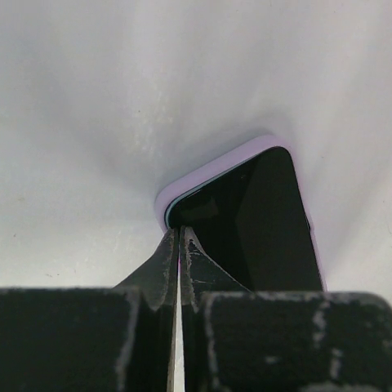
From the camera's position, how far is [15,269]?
0.462 ft

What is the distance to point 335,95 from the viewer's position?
166 millimetres

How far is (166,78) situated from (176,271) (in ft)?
0.259

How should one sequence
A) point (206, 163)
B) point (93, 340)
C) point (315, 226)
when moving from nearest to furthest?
point (93, 340), point (206, 163), point (315, 226)

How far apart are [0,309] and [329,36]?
0.168 meters

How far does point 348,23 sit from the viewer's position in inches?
5.96

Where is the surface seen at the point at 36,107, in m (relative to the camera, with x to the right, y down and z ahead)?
(-0.060, -0.033, 0.117)

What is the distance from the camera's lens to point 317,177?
18.5 centimetres

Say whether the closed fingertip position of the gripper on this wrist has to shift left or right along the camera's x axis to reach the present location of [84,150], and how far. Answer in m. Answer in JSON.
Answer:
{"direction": "left", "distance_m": 0.038}

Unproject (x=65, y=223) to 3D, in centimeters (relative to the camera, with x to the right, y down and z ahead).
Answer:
(-5.9, 1.2, 14.0)

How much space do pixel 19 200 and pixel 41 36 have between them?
0.064m

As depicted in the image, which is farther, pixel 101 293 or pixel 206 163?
pixel 206 163

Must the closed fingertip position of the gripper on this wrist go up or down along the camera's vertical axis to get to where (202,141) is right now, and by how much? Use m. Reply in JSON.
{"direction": "up", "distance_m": 0.043}

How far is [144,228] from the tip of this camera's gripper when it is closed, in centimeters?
1.9

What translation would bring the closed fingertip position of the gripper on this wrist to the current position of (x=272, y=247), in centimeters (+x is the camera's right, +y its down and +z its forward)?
(5.1, 1.2, 3.3)

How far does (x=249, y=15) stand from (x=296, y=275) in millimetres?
148

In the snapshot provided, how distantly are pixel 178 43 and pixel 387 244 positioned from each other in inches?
8.09

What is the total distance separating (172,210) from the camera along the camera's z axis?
0.474 ft

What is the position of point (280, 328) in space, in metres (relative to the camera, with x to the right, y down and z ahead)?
(0.009, 0.014, 0.033)

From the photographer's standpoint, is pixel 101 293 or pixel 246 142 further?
pixel 246 142

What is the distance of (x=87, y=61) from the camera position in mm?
117

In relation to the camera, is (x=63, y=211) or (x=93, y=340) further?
(x=63, y=211)

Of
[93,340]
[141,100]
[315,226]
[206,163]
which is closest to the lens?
[93,340]

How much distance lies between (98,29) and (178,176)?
0.069 metres

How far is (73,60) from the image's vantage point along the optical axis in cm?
11.6

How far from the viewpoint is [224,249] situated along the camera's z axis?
0.166m

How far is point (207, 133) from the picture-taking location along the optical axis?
5.83 inches
